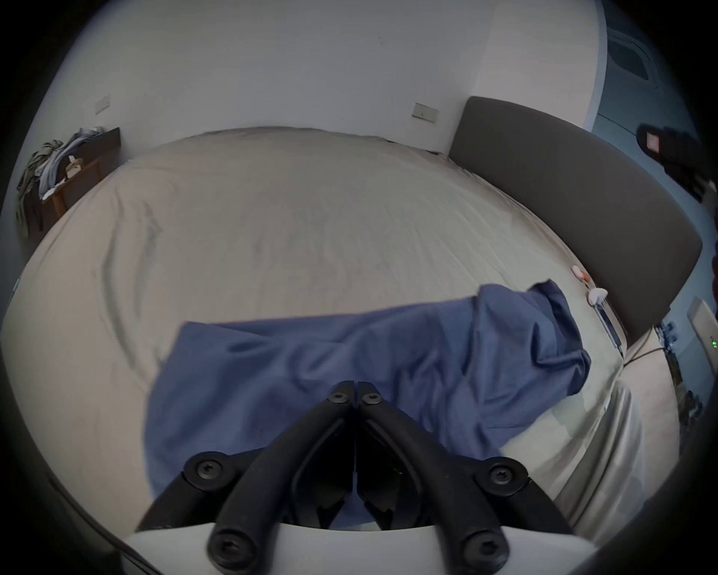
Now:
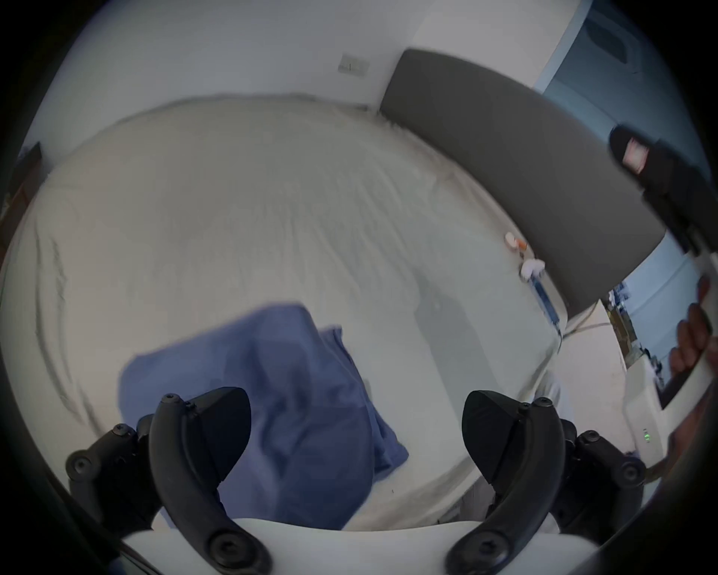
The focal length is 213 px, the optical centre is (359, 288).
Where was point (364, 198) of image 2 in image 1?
[464, 222]
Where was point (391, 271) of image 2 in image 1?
[498, 279]
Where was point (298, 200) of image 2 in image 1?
[416, 215]
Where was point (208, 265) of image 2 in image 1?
[351, 246]
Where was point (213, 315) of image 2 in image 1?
[363, 284]
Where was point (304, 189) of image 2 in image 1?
[417, 208]
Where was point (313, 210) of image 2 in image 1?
[429, 225]
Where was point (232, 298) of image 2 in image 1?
[380, 274]
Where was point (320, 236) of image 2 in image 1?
[441, 244]
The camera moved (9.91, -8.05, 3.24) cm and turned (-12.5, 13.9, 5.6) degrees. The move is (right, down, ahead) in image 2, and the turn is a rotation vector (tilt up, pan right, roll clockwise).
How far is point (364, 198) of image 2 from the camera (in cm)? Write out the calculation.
In image 1: (464, 222)
Lens distortion: too large to triangulate
Depth ≈ 38.4 cm
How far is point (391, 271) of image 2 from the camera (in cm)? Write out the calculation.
In image 1: (498, 279)
Lens distortion: too large to triangulate
Depth ≈ 30.5 cm
